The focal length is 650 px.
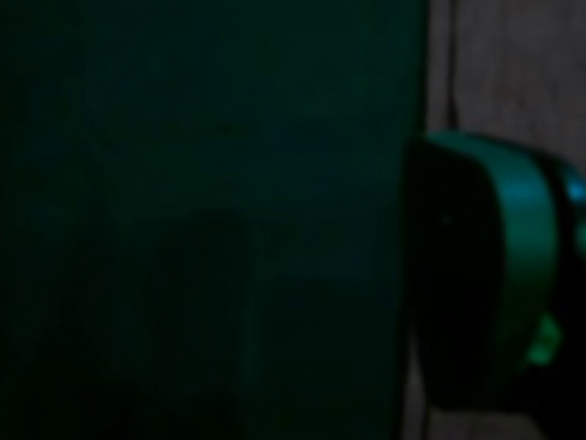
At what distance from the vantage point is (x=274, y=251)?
0.192m

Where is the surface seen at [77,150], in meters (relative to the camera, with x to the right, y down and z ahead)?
(-0.061, -0.020, 0.179)

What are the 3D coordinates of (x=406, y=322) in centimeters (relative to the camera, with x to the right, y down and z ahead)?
(3.3, 3.1, 20.1)

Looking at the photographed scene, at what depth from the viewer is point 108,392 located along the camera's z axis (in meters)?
0.185

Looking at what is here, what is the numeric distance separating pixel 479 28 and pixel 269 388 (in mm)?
122

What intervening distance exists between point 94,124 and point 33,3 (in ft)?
0.123

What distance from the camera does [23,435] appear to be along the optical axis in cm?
18.1

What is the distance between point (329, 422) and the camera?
19.8cm

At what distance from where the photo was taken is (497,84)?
201 mm

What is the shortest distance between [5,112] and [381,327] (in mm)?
126

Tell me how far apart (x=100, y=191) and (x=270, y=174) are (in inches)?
1.94

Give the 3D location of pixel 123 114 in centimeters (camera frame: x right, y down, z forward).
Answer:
(-4.9, -3.0, 18.1)

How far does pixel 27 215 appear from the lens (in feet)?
0.583

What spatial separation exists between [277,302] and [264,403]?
30 millimetres

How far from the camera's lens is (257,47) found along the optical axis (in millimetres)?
186

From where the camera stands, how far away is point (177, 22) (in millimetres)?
181

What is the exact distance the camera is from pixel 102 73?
0.179m
